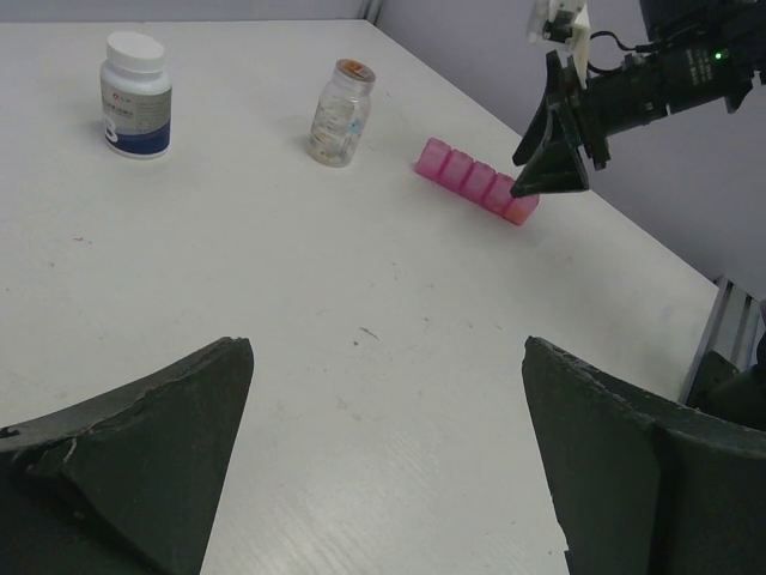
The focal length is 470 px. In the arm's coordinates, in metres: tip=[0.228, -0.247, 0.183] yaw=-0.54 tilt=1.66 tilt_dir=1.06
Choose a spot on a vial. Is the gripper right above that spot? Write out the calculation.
Vial: pixel (344, 107)
Spot straight below the gripper: (282, 520)
Offset right in the picture ≈ -0.015 m (as if seen from straight overhead; perspective puts the point's pixel right of the landing spot)
Offset up in the picture ≈ 0.344 m
Picture right, in the arm's axes = (cos(yaw), sin(yaw)) = (cos(-0.54), sin(-0.54)) = (0.858, -0.514)
Picture up, in the arm's axes = (-sin(yaw), cos(yaw)) = (0.514, 0.858)
Move = offset right × picture right + offset up × picture up = -0.015 × (0.858, -0.514) + 0.344 × (0.514, 0.858) = (0.164, 0.303) m
Goal = tip + move = (0.228, -0.247) + (0.164, 0.303) = (0.392, 0.056) m
Length of the move = √(0.164² + 0.303²) = 0.345 m
Lined up (within 0.02 m)? 0.345 ≥ 0.02, so no
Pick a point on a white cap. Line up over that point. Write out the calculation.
White cap: pixel (132, 50)
Spot straight below the gripper: (282, 520)
Offset right in the picture ≈ -0.178 m
Offset up in the picture ≈ 0.272 m
Picture right, in the arm's axes = (cos(yaw), sin(yaw)) = (cos(-0.54), sin(-0.54)) = (0.858, -0.514)
Picture up, in the arm's axes = (-sin(yaw), cos(yaw)) = (0.514, 0.858)
Move = offset right × picture right + offset up × picture up = -0.178 × (0.858, -0.514) + 0.272 × (0.514, 0.858) = (-0.013, 0.325) m
Goal = tip + move = (0.228, -0.247) + (-0.013, 0.325) = (0.215, 0.078) m
Length of the move = √((-0.013)² + 0.325²) = 0.325 m
Lined up already (within 0.02 m)? 0.325 ≥ 0.02, so no
